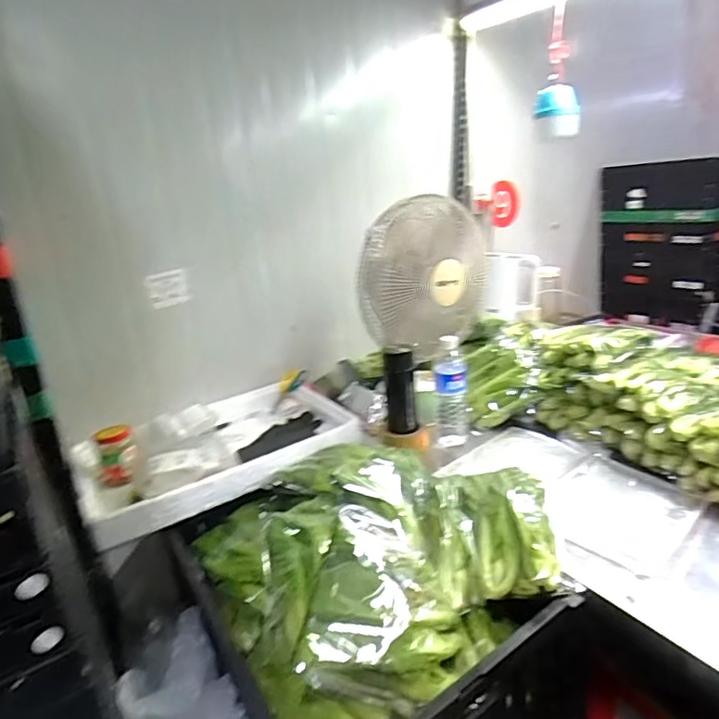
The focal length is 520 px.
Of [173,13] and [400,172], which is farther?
[400,172]

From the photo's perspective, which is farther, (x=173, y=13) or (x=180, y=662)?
(x=173, y=13)

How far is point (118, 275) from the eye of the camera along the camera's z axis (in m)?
1.13

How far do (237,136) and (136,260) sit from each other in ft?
1.19

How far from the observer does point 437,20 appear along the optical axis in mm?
1248

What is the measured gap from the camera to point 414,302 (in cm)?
113.8

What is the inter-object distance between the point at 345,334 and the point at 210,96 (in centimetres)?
64.9

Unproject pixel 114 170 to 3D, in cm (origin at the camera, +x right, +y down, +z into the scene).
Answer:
(-49.0, -37.9, 106.6)

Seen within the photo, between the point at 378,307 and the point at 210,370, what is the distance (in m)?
0.44

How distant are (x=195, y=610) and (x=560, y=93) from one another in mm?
1267

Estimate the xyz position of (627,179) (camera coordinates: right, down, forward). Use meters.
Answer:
(0.869, -0.584, 1.630)

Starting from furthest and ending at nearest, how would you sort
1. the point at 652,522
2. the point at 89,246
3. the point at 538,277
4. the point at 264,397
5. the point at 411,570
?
the point at 538,277, the point at 264,397, the point at 89,246, the point at 652,522, the point at 411,570

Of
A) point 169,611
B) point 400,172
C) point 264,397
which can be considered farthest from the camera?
point 400,172

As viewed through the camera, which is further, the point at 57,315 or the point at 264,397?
the point at 264,397

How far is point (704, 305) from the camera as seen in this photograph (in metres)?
1.61

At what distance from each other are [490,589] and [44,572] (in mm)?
490

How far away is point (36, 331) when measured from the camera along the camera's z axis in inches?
43.18

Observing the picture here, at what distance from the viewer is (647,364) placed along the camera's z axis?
96.7 centimetres

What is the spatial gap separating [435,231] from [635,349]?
0.47 metres

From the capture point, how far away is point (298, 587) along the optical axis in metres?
0.70

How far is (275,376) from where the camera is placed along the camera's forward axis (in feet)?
4.34

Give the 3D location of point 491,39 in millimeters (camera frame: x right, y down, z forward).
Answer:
(286, -692, 1094)

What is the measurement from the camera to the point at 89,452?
1098mm
